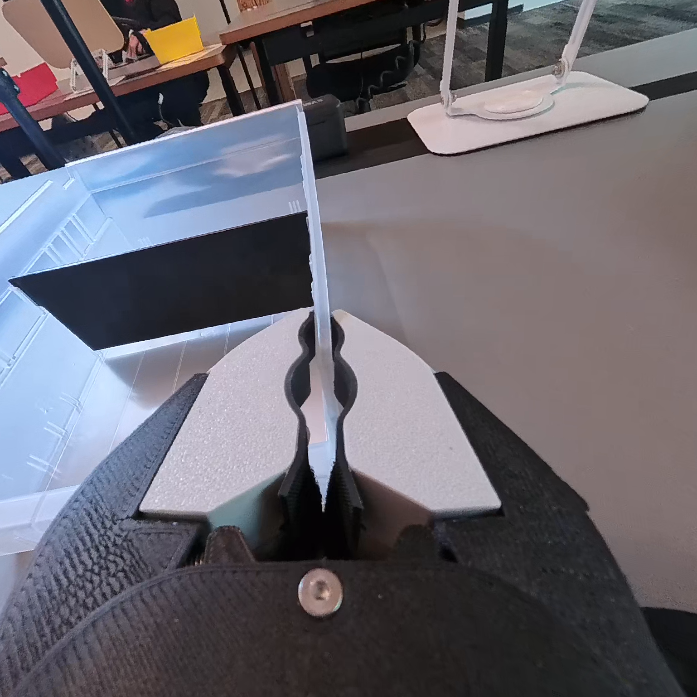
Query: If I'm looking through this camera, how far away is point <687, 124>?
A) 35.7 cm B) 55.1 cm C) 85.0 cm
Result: A
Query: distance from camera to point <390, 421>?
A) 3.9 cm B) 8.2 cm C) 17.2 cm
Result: B
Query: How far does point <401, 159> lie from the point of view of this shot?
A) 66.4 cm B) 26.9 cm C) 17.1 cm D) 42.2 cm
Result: D
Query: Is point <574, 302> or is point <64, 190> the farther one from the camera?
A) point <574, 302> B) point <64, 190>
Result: B
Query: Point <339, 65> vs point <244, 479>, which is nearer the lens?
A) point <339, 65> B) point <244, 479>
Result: B
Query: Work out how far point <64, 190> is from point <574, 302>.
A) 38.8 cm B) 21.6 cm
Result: A
